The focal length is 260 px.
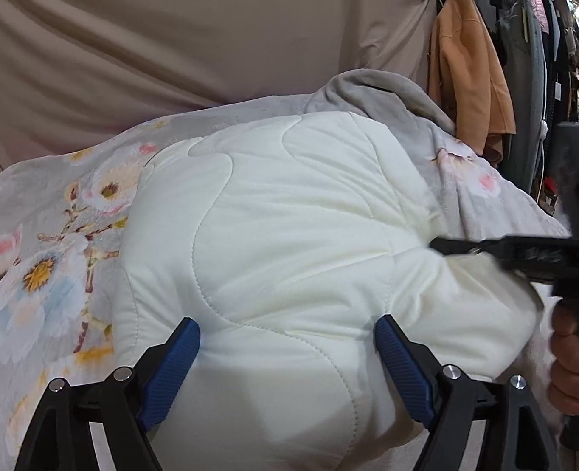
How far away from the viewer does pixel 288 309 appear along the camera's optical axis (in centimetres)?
11.8

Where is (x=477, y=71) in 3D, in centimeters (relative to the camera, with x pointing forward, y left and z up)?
(45.8, -49.9, 44.4)

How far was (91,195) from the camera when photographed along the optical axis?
13.65 inches

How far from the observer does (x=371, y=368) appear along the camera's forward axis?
10.3cm

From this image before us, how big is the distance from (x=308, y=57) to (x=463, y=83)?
0.418 meters

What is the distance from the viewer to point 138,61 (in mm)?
397

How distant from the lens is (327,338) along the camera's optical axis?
0.111 metres

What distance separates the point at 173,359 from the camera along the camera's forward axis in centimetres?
8.5

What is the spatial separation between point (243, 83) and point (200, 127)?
0.668 feet

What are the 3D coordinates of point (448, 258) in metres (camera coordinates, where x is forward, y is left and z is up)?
(0.155, -0.109, -0.014)

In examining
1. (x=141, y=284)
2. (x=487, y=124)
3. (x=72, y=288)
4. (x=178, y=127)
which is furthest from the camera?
(x=487, y=124)

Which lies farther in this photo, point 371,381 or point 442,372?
point 371,381

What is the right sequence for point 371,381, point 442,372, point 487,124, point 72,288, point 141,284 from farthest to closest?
point 487,124, point 72,288, point 141,284, point 371,381, point 442,372

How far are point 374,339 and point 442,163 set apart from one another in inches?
17.07

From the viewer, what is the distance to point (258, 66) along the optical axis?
0.540 meters

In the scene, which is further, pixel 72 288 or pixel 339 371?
pixel 72 288

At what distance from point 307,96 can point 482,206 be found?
471mm

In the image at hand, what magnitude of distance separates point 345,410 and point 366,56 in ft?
2.373

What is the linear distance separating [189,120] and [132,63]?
20.1 cm

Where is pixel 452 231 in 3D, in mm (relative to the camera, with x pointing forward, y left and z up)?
(281, -202, 7)

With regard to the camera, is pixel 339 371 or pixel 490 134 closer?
pixel 339 371

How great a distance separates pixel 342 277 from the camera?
124 mm

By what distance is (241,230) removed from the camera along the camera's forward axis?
133 millimetres
